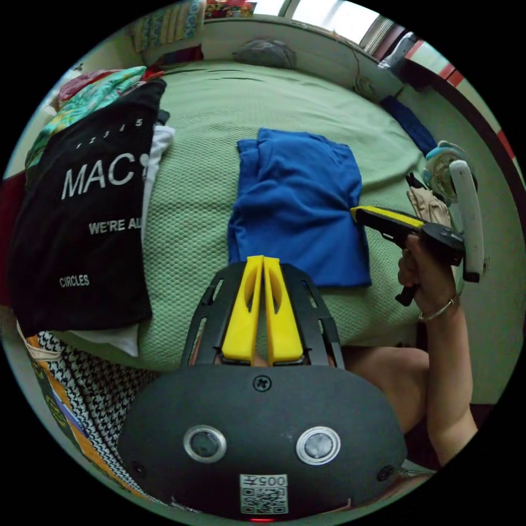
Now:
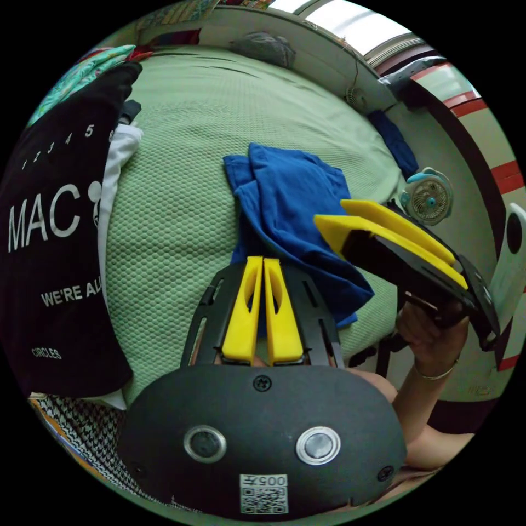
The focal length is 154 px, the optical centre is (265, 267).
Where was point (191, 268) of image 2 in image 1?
[215, 220]
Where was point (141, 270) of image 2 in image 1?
[175, 222]
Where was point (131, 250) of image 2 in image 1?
[168, 208]
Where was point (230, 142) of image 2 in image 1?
[245, 132]
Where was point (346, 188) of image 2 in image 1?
[352, 159]
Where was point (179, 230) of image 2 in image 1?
[207, 192]
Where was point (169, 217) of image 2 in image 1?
[198, 184]
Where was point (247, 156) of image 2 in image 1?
[257, 138]
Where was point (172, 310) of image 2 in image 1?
[197, 253]
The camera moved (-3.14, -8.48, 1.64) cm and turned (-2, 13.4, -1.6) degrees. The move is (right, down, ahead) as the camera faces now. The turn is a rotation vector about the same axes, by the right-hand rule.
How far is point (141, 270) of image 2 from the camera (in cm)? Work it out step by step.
In image 1: (175, 222)
Lens distortion: too large to triangulate
Depth: about 15.1 cm
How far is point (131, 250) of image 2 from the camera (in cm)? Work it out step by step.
In image 1: (168, 208)
Lens distortion: too large to triangulate
Depth: about 14.5 cm
